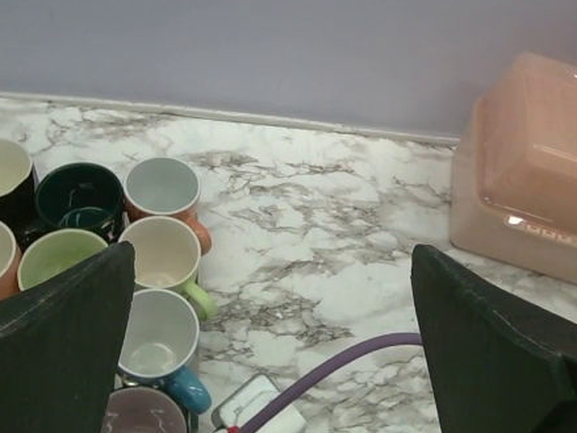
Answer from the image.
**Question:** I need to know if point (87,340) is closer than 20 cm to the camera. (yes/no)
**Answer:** Yes

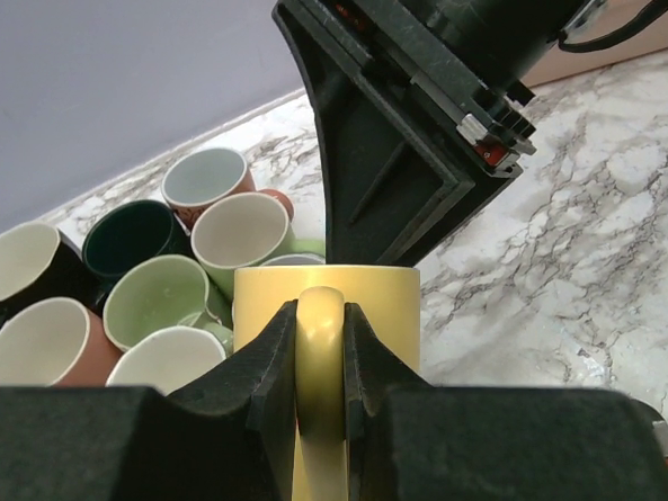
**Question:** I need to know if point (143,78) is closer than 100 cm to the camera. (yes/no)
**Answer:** Yes

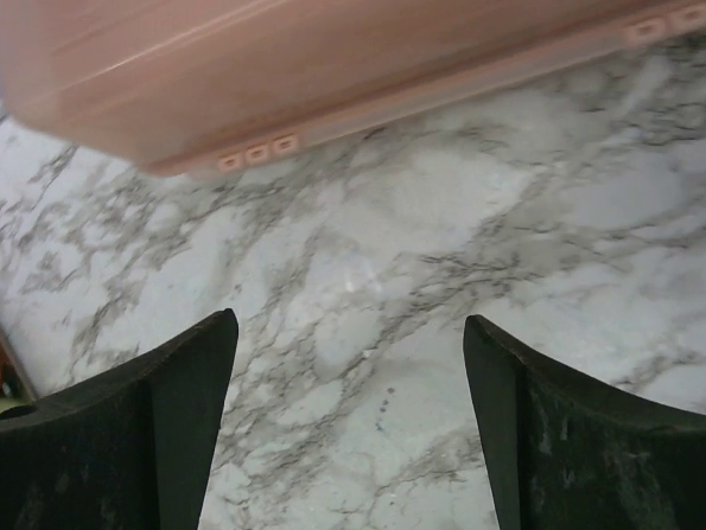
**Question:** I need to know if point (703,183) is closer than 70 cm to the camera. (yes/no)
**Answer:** Yes

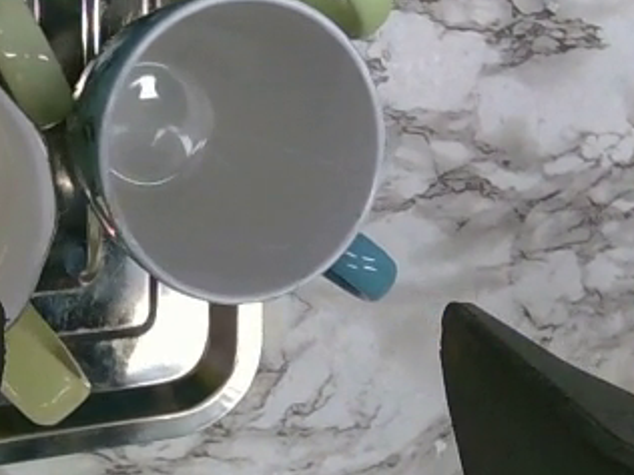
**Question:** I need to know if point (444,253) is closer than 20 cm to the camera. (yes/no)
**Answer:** No

